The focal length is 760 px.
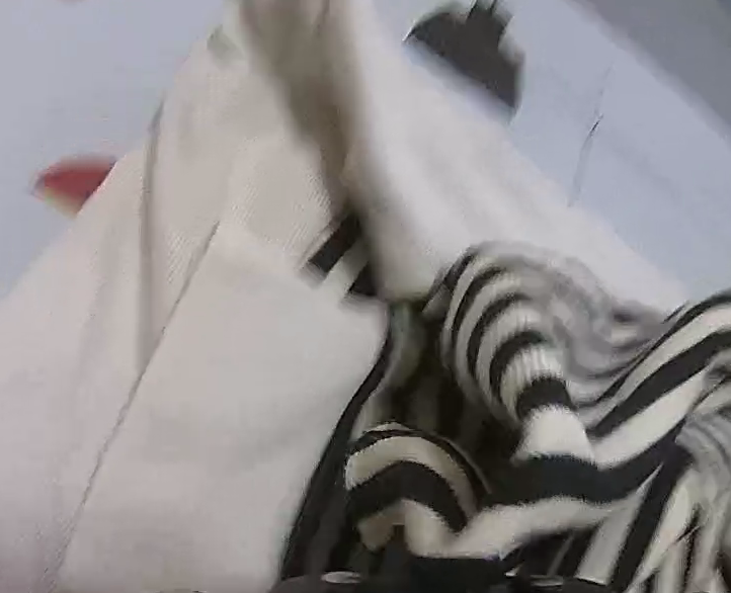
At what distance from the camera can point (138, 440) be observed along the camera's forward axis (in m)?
0.19

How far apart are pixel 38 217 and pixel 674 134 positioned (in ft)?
1.00

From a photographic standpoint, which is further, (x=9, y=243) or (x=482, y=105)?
(x=482, y=105)

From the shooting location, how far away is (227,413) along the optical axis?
0.20m

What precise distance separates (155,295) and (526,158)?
0.16 metres

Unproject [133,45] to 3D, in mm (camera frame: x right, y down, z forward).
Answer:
(-77, -82, 230)

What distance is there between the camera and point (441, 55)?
0.30 meters

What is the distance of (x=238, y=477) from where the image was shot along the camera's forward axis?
19.1 centimetres

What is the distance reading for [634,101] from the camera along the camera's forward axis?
1.156 ft

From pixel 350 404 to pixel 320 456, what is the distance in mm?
17

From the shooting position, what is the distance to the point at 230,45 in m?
0.25

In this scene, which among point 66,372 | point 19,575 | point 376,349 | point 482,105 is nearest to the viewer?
point 19,575

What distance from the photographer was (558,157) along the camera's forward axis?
0.31m

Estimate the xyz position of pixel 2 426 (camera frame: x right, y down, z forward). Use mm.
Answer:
(-92, 31, 173)

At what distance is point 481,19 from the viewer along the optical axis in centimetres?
31.7

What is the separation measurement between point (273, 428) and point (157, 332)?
0.04 metres

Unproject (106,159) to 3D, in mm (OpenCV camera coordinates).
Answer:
(-77, -41, 212)

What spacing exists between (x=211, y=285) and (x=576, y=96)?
0.21 meters

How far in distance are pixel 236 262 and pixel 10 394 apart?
0.07 metres

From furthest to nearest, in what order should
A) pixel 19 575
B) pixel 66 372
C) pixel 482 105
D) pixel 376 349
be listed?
pixel 482 105, pixel 376 349, pixel 66 372, pixel 19 575

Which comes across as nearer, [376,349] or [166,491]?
[166,491]

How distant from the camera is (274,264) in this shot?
0.22m

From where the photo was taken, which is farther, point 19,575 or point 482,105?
point 482,105
